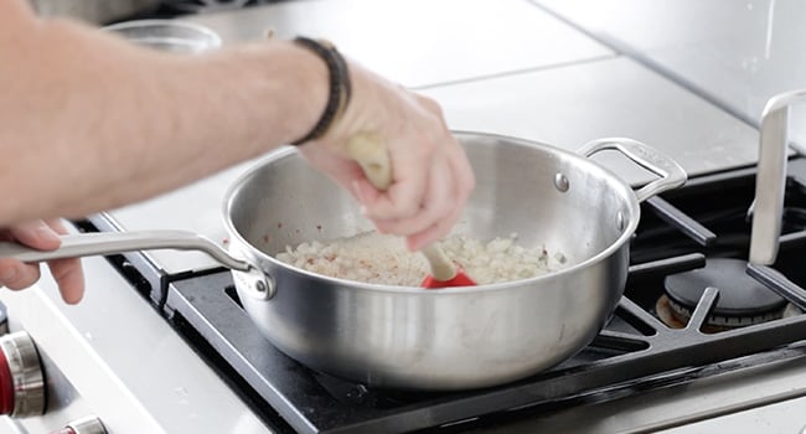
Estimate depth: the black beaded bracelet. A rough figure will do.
around 1.4 meters
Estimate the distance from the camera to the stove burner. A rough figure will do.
around 1.7 meters
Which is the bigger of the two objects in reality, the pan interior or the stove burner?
the pan interior
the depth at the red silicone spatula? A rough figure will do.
around 1.5 meters
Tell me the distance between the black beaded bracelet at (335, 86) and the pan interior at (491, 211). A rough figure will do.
around 0.4 meters
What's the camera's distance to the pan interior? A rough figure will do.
around 1.8 meters
